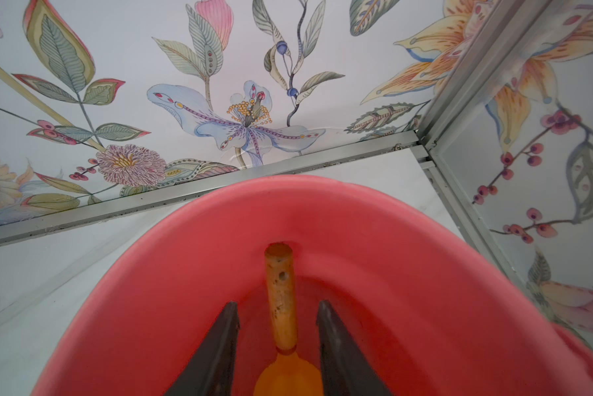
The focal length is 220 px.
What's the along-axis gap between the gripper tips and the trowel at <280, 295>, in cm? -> 5.3 centimeters
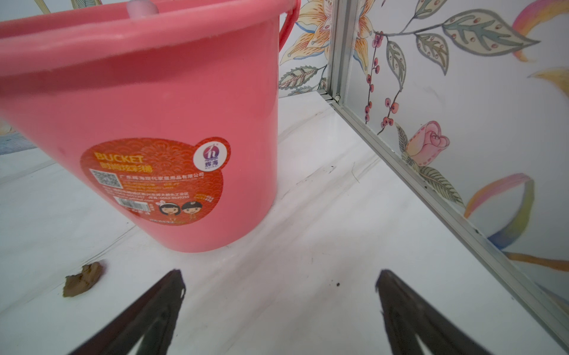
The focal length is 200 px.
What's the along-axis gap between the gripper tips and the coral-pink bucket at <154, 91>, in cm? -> 3.3 centimeters
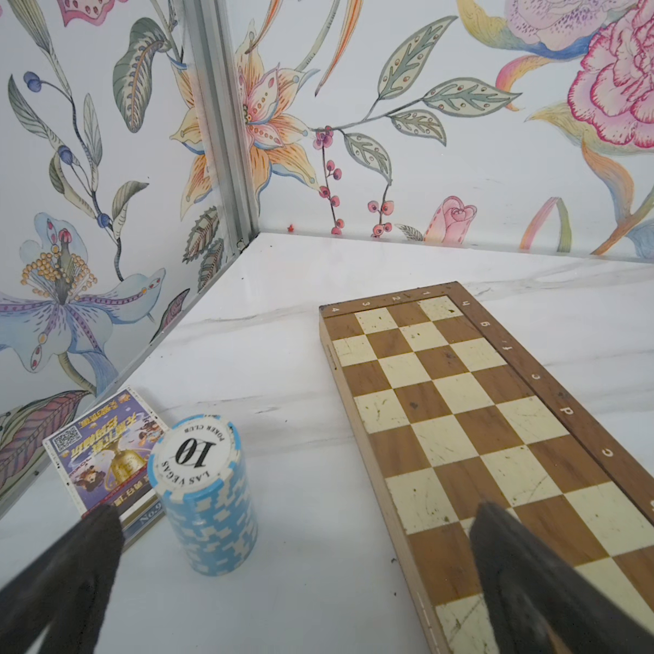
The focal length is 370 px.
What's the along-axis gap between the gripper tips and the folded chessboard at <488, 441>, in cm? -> 8.0 centimeters
